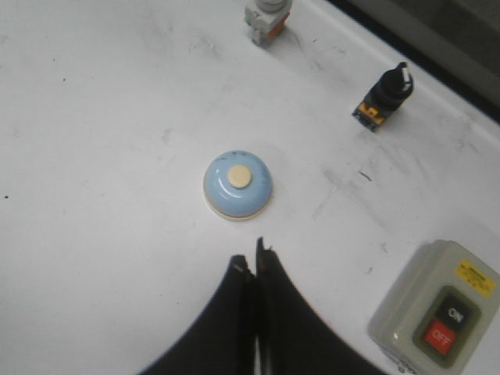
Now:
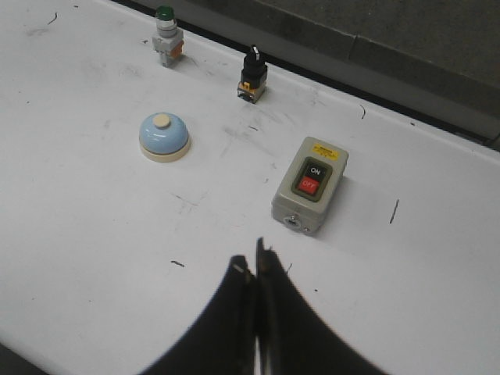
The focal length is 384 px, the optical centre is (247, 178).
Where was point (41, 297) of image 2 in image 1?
out of view
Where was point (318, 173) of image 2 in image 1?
[459, 319]
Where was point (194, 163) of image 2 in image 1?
[275, 224]
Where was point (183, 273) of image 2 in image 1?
out of view
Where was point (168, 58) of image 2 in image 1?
[262, 37]
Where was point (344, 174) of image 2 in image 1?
hidden
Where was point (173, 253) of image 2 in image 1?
hidden
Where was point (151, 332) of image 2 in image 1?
out of view
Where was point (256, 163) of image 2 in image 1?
[360, 239]
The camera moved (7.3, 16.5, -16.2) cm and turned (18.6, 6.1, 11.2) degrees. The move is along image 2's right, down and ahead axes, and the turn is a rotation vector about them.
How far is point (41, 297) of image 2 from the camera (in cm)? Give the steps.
Match in image 1: out of view, so can't triangulate
Depth ≈ 37.1 cm
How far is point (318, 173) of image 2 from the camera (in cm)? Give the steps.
Match in image 1: (459, 319)
Lens distortion: small
Corrected for the turn = (459, 319) rotated by (-18.6, -6.1, -11.2) degrees = (477, 421)
Shift in y = 421 - 173 = 248 px
Pixels from centre = 421 - 178 = 243 px
Depth = (focal length * move down - pixels from centre * move ahead) / shift = (384 * 16.5 - 243 * (-16.2)) / 248 = (6336 - (-3936.6)) / 248 = 10272.6 / 248 = 41.4 cm
